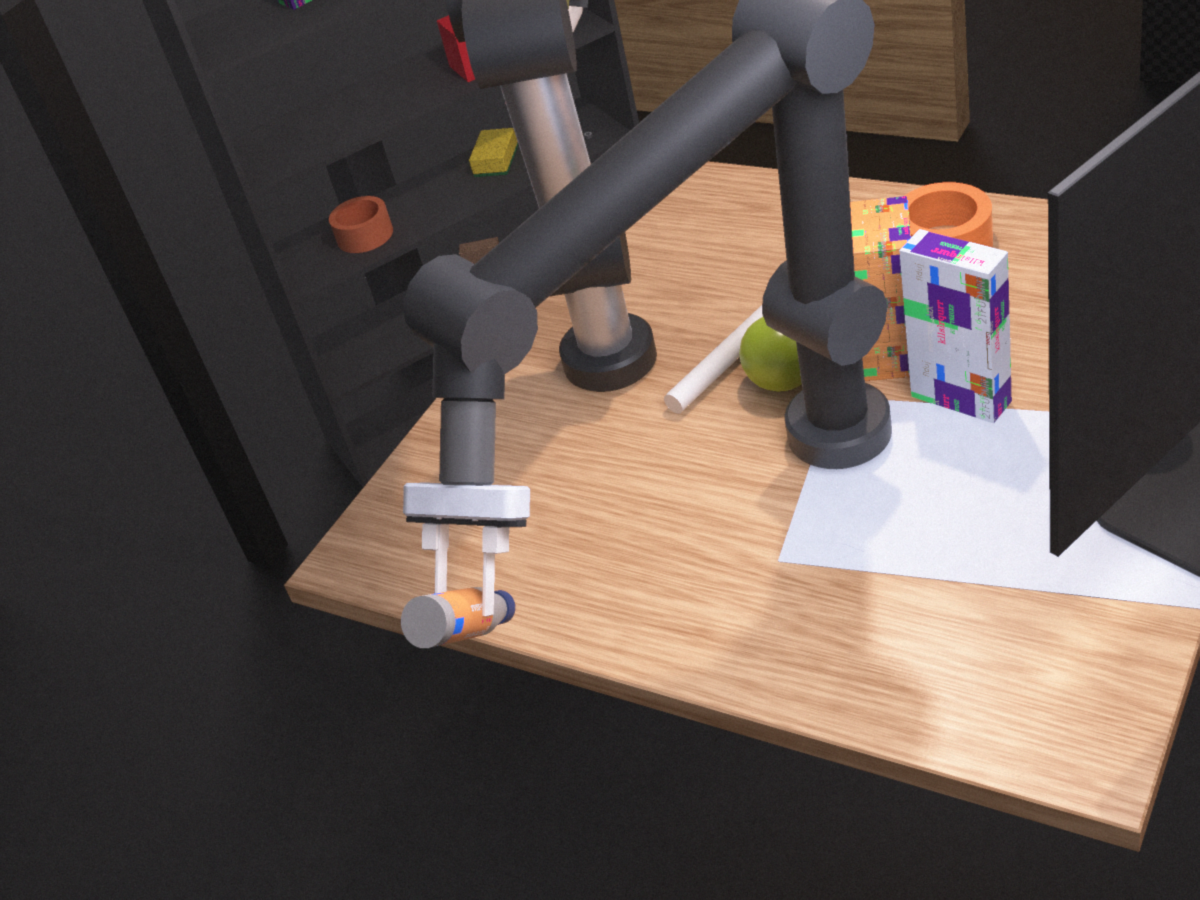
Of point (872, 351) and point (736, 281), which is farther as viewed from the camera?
point (736, 281)

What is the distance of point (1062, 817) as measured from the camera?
4.008 ft

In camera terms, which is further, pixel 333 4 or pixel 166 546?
pixel 166 546

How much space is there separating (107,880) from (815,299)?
1509mm

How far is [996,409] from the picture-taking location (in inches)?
60.45

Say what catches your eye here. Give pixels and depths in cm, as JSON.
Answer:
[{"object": "box", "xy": [957, 324], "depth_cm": 148.7}]

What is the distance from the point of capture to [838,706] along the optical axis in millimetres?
1328

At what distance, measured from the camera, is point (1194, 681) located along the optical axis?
2.216 meters

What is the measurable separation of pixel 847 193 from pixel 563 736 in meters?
1.218

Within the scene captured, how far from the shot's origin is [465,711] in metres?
2.434

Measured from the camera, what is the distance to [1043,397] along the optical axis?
155.8cm

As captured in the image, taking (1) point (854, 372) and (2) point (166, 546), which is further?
(2) point (166, 546)

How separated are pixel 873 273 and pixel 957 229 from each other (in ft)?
0.737

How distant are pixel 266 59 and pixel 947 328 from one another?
3.187 m

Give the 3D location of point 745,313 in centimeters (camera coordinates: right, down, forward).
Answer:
(16.2, -15.2, 175.1)

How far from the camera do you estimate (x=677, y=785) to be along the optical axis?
7.400ft

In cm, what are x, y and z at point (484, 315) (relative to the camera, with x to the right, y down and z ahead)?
(-9.4, -11.0, 127.8)

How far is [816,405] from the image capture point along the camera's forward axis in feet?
4.972
